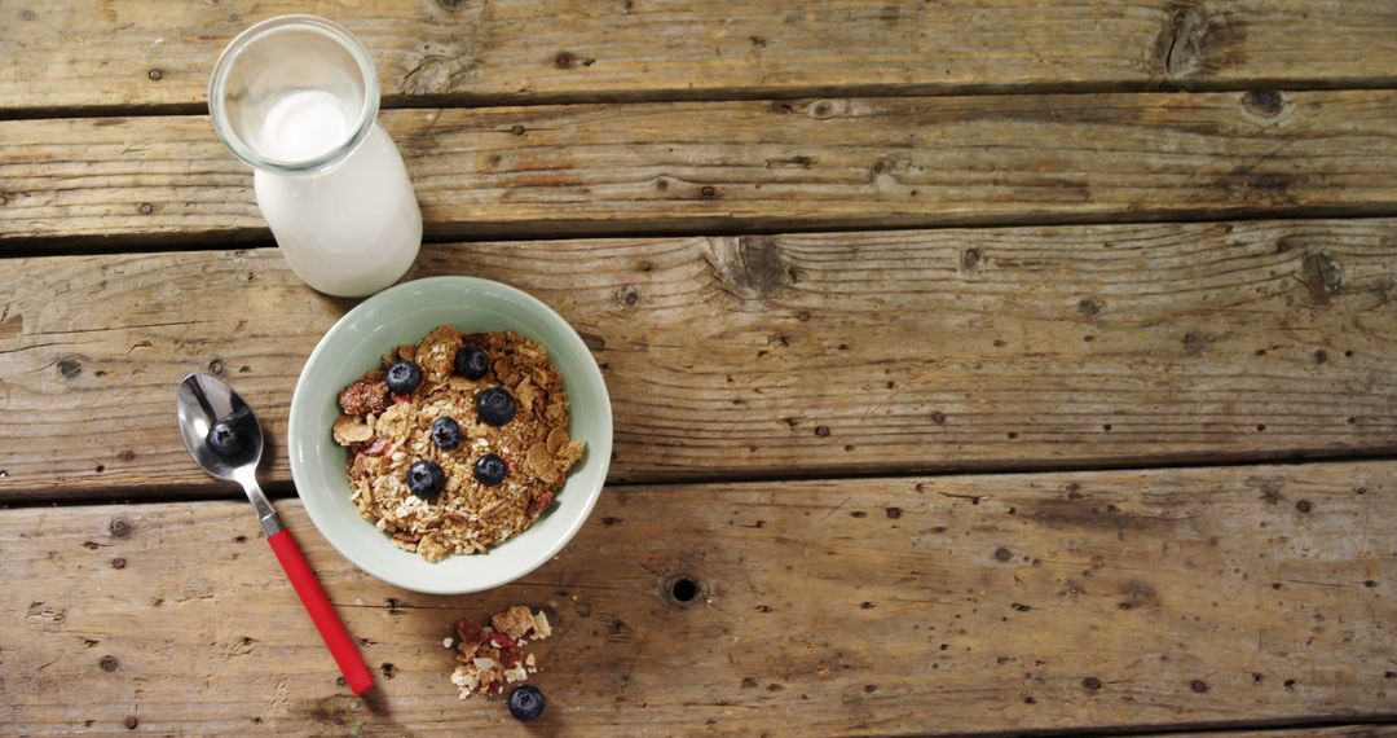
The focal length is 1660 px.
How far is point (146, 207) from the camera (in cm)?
76.8
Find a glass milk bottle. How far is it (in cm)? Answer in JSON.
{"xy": [317, 153], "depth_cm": 67.0}
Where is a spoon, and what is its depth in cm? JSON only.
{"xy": [237, 461], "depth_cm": 74.6}
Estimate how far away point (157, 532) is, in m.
0.756
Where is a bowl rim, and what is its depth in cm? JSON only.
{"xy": [360, 315], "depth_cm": 72.0}
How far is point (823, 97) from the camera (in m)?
0.792
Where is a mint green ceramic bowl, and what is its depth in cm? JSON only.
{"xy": [409, 328], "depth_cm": 74.1}
